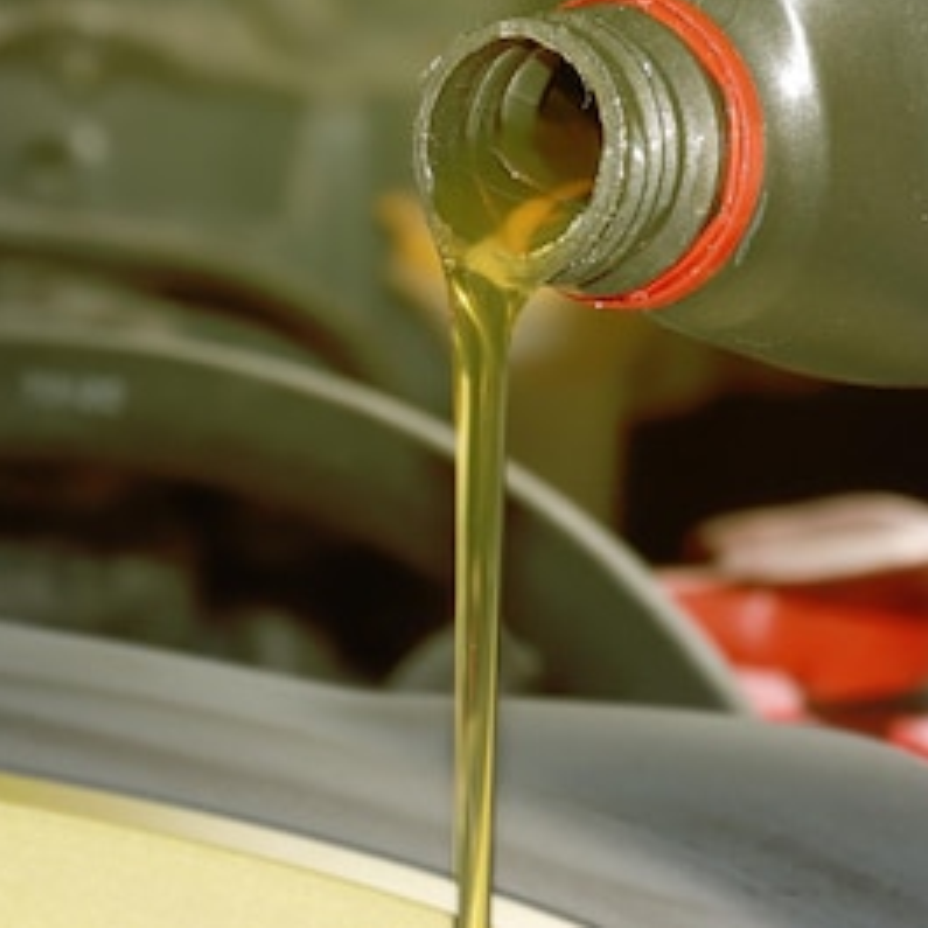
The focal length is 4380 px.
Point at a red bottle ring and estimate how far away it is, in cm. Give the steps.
Pixel: (733, 134)
Edge pixels: (688, 1), (709, 278)
Size in pixels = sqrt((709 - 688)^2 + (278 - 1)^2) = 278 px
True size ≈ 3.7 cm
Distance = focal length * true size / size in pixels = 4380 * 3.7 / 278 = 58.3 cm
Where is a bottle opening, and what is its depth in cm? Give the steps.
Pixel: (597, 145)
Edge pixels: (418, 127), (761, 166)
Size in pixels = sqrt((761 - 418)^2 + (166 - 127)^2) = 345 px
True size ≈ 4.6 cm
Distance = focal length * true size / size in pixels = 4380 * 4.6 / 345 = 58.4 cm
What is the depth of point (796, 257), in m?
0.598
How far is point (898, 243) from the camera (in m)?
0.601
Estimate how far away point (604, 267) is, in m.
0.571
